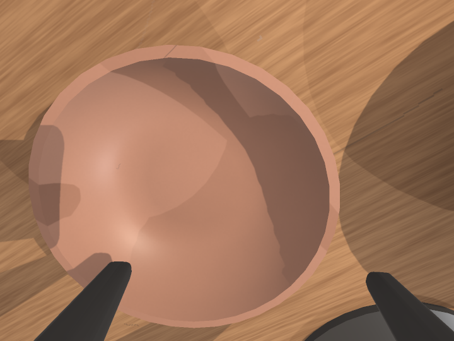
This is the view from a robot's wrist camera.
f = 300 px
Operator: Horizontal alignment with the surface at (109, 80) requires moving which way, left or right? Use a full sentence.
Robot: To grasp the surface at (109, 80), the jaws have to slide left.
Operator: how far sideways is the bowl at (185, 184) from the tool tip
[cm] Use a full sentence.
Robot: The left-right offset of the bowl at (185, 184) with respect to the end effector is 2.3 centimeters to the left.
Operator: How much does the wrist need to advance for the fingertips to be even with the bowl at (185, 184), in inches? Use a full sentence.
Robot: Measured along the approach axis, the fingertips are short of the bowl at (185, 184) by 1.1 inches.
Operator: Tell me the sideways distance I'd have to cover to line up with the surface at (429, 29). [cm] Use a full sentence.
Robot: The lateral shift required before the jaws line up with the surface at (429, 29) is 5.8 centimeters to the right.
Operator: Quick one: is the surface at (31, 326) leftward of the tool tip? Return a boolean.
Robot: True
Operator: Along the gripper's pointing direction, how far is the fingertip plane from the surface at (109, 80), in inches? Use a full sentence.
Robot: Looking down the gripper's axis, the fingertips are behind the surface at (109, 80) by 0.3 inches.
